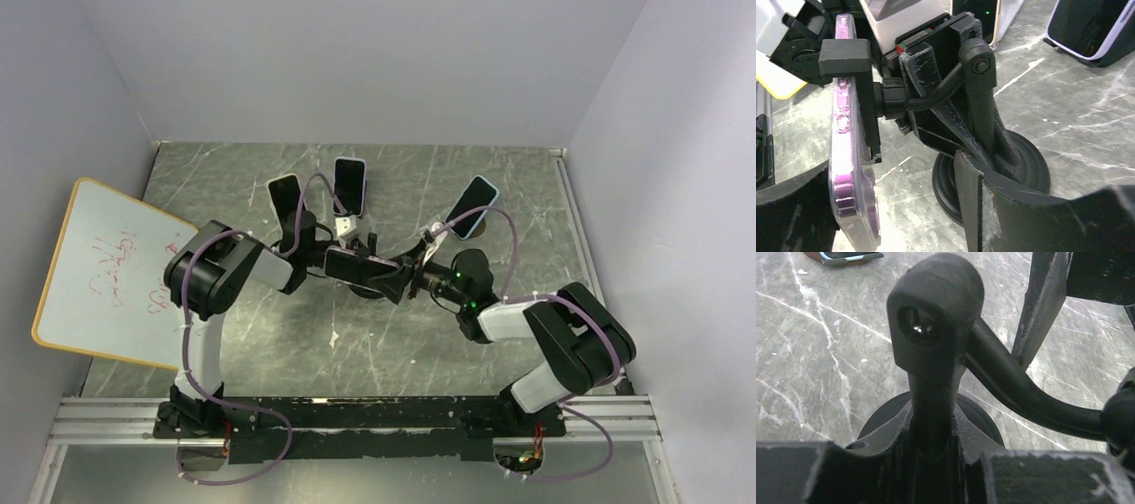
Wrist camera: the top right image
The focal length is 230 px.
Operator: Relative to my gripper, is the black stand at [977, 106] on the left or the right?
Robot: Right
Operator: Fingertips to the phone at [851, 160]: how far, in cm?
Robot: 6.7 centimeters
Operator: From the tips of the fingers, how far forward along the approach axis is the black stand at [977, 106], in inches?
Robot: 1.1 inches
